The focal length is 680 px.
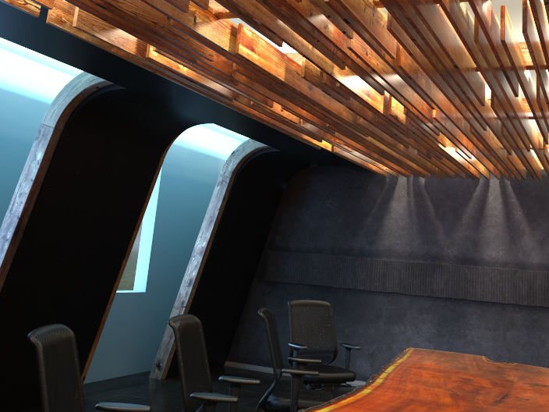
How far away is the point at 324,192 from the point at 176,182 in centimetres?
221

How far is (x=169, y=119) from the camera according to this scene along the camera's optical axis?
7362 millimetres

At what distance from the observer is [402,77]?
455cm

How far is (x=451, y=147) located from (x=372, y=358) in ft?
12.0

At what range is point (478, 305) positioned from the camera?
939cm

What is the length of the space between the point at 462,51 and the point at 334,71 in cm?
90

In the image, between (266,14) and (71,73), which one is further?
(71,73)

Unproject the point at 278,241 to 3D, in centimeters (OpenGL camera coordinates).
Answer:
(6, -53, -1078)

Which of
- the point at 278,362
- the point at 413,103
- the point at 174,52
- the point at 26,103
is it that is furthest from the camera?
the point at 26,103

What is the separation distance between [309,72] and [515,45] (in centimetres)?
147

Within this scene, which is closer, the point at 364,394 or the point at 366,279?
the point at 364,394

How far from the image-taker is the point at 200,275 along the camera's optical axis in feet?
31.1

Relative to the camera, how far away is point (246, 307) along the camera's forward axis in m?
10.9

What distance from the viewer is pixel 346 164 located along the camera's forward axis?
10.1 m

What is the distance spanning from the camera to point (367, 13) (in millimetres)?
3608

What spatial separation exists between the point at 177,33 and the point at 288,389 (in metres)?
3.34

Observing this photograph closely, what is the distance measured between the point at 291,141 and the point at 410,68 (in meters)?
3.95

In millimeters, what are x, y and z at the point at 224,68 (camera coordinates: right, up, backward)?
(-364, 980, -4845)

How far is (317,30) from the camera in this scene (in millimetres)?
3730

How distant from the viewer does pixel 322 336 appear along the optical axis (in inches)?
304

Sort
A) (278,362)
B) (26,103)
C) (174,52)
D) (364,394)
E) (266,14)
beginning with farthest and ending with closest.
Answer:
(26,103), (278,362), (364,394), (174,52), (266,14)

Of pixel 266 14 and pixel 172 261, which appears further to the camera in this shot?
pixel 172 261

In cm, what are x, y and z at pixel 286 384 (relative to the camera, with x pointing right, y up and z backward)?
(18, -236, -980)
